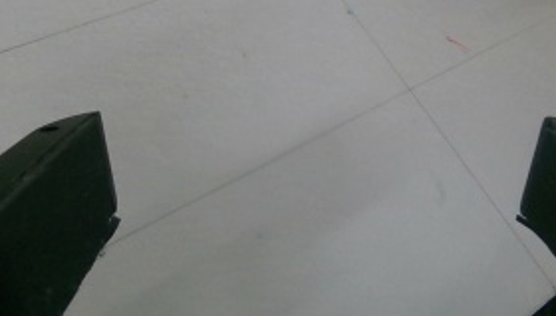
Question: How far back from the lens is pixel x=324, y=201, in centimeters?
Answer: 17.5

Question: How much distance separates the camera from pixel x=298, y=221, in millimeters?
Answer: 170

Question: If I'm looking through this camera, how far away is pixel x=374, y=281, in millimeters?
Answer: 165

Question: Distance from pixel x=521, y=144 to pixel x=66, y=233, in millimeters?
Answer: 199

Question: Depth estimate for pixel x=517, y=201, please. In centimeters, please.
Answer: 18.9

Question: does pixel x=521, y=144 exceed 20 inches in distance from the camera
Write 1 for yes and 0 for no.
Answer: 0

